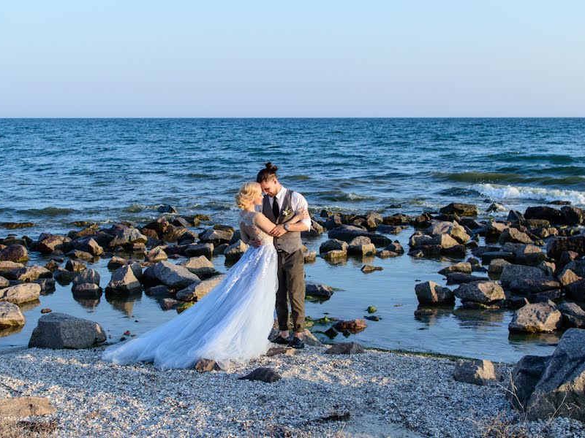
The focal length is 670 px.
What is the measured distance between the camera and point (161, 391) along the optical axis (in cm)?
689

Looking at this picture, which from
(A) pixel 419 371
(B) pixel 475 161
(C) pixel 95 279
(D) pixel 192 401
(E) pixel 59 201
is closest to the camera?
(D) pixel 192 401

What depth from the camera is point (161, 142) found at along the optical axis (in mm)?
65828

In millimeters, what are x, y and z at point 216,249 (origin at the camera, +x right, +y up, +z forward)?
(-1928, -773, 17109)

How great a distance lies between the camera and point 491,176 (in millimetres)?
33494

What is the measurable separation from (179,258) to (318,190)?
1430 cm

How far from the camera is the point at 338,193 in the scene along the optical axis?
28.8 m

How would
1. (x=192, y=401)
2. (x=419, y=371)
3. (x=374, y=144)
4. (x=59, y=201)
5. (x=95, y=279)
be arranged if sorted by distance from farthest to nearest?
(x=374, y=144)
(x=59, y=201)
(x=95, y=279)
(x=419, y=371)
(x=192, y=401)

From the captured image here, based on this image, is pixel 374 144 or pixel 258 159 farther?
pixel 374 144

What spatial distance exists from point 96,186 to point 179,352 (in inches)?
998

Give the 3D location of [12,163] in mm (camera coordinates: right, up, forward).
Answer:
(-18014, 3556, 43157)

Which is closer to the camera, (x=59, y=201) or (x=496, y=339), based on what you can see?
(x=496, y=339)

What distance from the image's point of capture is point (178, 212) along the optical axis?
24.5 m

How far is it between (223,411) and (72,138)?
72489 mm

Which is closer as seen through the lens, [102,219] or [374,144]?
[102,219]

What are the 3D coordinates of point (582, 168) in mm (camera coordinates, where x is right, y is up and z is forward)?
(14764, 2551, 34380)

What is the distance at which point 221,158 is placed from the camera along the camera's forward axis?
46.7 m

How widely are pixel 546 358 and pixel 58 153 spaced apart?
164 feet

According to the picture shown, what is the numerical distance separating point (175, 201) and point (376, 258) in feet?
43.6

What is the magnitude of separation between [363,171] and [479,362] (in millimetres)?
29886

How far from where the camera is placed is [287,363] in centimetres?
794

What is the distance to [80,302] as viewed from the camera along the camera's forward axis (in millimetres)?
12147

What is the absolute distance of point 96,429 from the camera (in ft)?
19.3
